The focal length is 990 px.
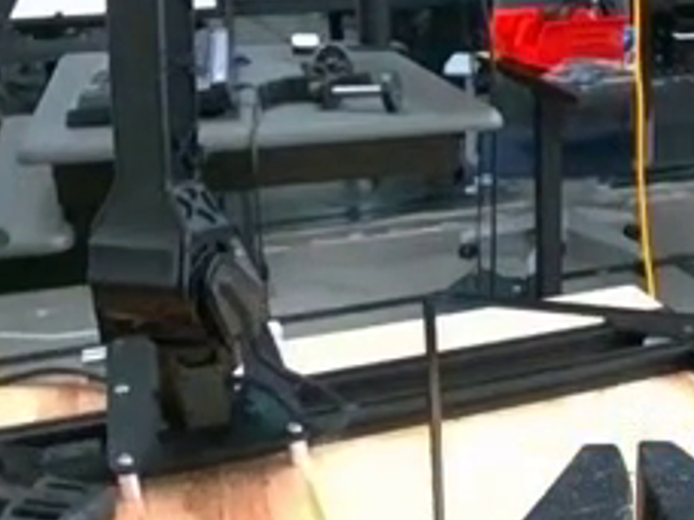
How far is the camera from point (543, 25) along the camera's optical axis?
9.039ft

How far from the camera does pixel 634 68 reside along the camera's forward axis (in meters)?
2.337

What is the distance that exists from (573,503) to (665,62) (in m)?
2.393

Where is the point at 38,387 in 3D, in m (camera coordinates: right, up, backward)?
(-0.230, -0.099, -0.806)

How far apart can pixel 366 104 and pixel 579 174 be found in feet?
8.465

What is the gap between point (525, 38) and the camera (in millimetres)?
2796

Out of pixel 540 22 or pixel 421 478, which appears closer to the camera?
pixel 421 478

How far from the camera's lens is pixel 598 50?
8.729 feet

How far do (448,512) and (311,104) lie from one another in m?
0.593

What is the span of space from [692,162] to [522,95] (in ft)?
4.937

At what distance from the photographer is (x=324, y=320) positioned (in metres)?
2.948

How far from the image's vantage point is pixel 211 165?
0.970 m

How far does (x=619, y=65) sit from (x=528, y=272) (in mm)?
785

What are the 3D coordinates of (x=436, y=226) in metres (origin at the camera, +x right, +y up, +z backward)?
(0.349, 0.125, -3.711)

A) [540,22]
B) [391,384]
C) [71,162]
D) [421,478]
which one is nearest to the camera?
[421,478]

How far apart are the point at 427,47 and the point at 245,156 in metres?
2.760

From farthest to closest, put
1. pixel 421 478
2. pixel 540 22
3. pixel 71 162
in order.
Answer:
pixel 540 22 → pixel 71 162 → pixel 421 478

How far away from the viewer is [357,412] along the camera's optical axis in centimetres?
69.8

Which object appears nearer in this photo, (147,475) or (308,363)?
(147,475)

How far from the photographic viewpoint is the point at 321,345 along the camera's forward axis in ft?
2.744

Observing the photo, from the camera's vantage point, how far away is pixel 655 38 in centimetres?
230.2

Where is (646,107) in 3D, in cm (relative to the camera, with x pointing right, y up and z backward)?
(75.0, 38.4, -239.2)

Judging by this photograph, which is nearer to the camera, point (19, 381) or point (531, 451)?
point (531, 451)
